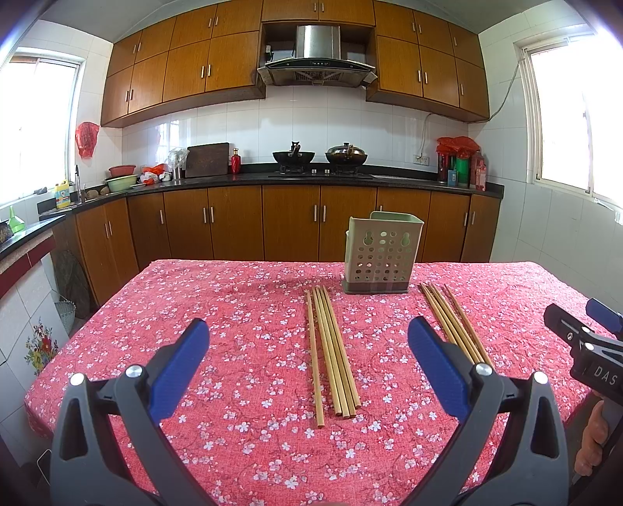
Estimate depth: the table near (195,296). 39.7cm.
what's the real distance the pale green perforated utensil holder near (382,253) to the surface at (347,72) 167.2cm.
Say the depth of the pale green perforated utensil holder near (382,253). 40.6cm.
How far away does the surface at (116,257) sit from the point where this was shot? 137.6cm.
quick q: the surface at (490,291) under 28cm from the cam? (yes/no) No.
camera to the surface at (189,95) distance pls 138.6cm.
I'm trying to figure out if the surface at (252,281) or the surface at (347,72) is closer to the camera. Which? The surface at (252,281).
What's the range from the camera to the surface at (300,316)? 36.5cm.
